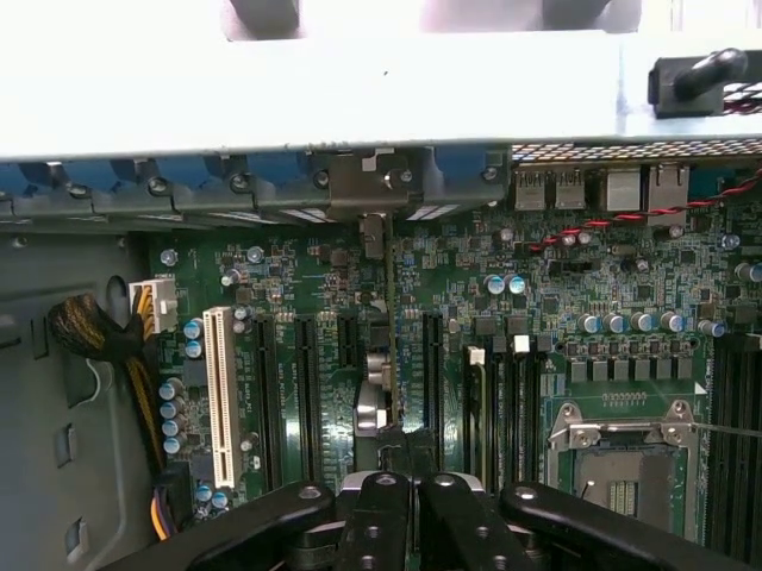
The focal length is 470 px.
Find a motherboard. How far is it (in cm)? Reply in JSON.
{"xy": [554, 363], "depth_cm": 23.0}
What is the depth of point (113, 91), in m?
0.073
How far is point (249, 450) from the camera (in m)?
0.232
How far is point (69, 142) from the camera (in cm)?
7.5
